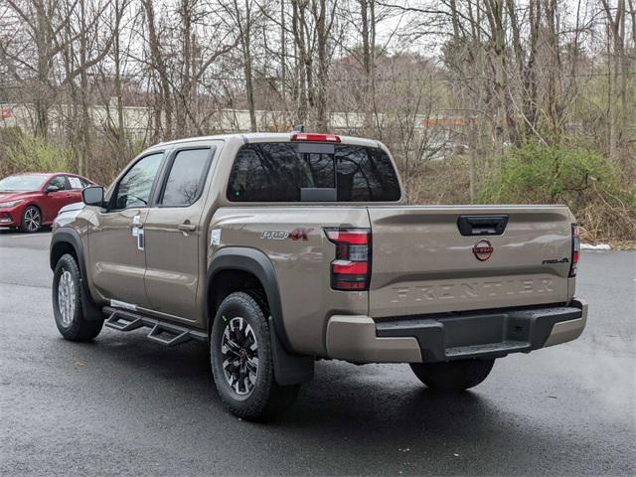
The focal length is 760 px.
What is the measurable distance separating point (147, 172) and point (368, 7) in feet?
68.3

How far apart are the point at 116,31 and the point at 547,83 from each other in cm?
1626

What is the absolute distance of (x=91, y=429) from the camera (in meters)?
4.76

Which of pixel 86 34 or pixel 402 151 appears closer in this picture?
pixel 402 151

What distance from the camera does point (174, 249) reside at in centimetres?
568

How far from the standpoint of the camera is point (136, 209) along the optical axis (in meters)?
6.27

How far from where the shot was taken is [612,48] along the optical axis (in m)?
21.0

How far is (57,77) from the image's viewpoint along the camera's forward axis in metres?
28.3

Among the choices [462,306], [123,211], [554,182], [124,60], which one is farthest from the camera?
[124,60]

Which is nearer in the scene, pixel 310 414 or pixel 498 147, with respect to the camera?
pixel 310 414

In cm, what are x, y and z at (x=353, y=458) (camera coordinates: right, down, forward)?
(20, 125, 433)

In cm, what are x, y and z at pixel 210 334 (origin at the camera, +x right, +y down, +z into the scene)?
(-76, 67, 535)

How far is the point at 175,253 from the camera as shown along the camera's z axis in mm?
5664

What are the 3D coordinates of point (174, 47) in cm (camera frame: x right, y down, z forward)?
(-457, -609, 2425)

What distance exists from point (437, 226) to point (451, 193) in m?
16.6

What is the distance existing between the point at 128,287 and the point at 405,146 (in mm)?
15030

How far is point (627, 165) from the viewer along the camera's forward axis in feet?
54.7

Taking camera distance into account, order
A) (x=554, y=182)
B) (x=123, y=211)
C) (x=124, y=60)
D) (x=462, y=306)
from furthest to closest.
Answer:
1. (x=124, y=60)
2. (x=554, y=182)
3. (x=123, y=211)
4. (x=462, y=306)

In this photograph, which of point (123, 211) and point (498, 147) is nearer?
point (123, 211)

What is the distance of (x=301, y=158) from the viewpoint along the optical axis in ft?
19.4

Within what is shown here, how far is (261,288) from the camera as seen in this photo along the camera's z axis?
5031mm

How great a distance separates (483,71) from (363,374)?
14340 mm

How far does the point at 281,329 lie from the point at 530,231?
1686 millimetres
